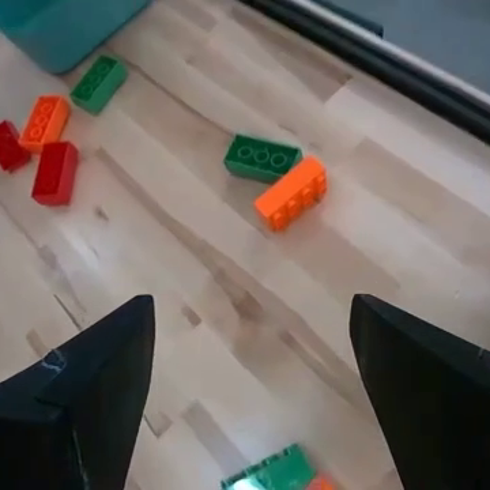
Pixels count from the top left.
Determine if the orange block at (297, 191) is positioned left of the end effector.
nope
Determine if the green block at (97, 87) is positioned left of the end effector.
yep
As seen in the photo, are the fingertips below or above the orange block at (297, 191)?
below
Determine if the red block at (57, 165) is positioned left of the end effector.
yep
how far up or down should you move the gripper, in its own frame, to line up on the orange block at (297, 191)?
down by 33 millimeters
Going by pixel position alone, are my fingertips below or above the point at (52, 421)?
above
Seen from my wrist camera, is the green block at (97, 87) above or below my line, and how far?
up by 43 millimeters
